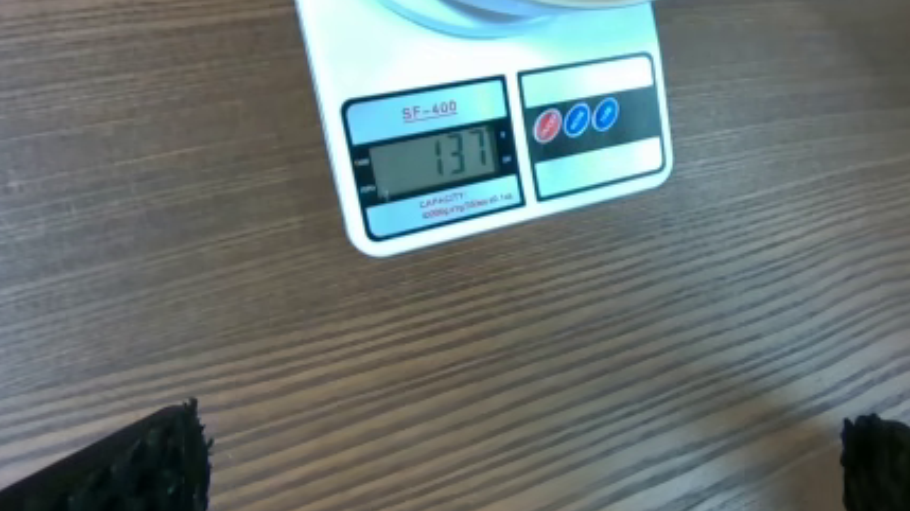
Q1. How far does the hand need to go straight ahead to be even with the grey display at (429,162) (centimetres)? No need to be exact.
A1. 18

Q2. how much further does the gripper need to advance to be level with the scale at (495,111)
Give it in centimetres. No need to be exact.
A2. 20

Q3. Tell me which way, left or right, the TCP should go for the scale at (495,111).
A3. left

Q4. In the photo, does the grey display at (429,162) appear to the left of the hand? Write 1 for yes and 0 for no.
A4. 1

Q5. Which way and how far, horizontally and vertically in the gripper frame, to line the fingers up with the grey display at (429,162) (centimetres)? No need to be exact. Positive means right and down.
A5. -4, 3

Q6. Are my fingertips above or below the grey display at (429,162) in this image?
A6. below

